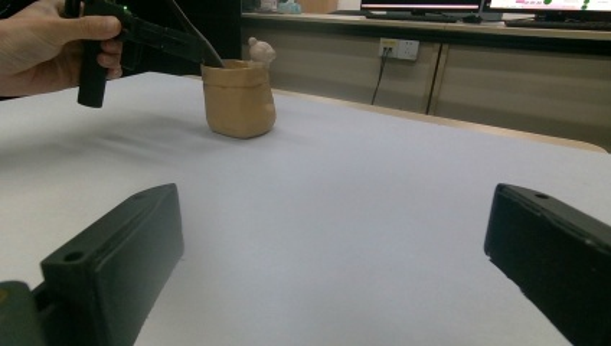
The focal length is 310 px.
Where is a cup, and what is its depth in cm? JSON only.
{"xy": [241, 108], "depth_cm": 34.5}
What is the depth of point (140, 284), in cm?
6.6
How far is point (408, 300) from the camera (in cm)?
17.1
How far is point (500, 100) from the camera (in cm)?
131.3
